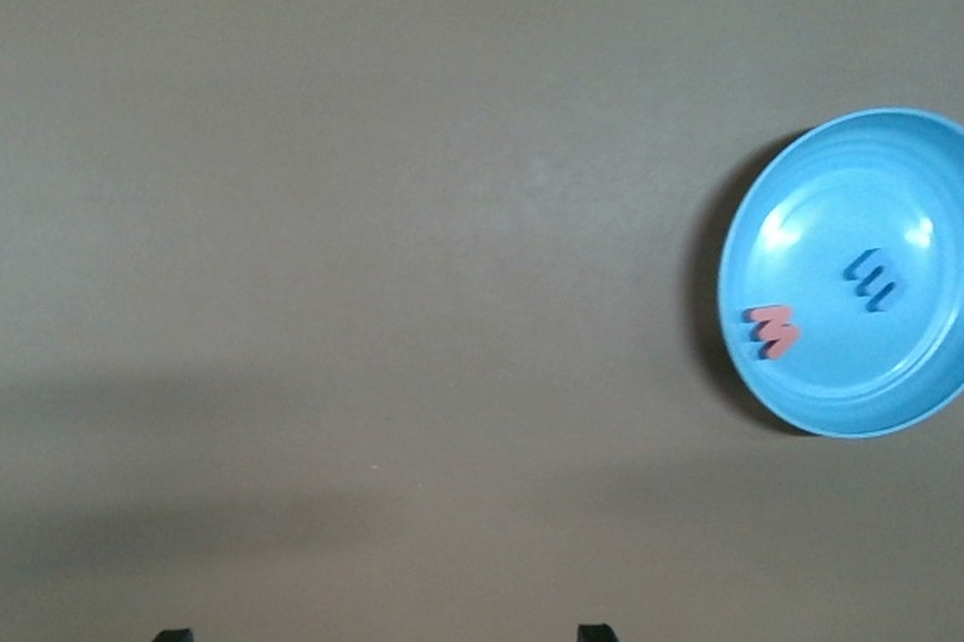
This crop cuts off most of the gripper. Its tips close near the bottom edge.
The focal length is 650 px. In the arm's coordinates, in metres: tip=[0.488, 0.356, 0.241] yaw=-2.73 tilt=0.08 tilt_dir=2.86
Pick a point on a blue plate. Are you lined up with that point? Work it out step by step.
Blue plate: at (842, 255)
Going straight down, the gripper lands at: (384, 429)
Offset right in the picture ≈ 0.291 m
Offset up in the picture ≈ 0.104 m
Picture right, in the arm's axes = (cos(yaw), sin(yaw)) = (cos(-2.73), sin(-2.73)) = (-0.916, -0.400)
Picture up, in the arm's axes = (-sin(yaw), cos(yaw)) = (0.400, -0.916)
Move = offset right × picture right + offset up × picture up = 0.291 × (-0.916, -0.400) + 0.104 × (0.400, -0.916) = (-0.225, -0.212) m
New position = tip + move = (0.488, 0.356) + (-0.225, -0.212) = (0.263, 0.144) m
Length of the move = √((-0.225)² + (-0.212)²) = 0.309 m
Lined up (within 0.02 m)? 0.309 ≥ 0.02, so no
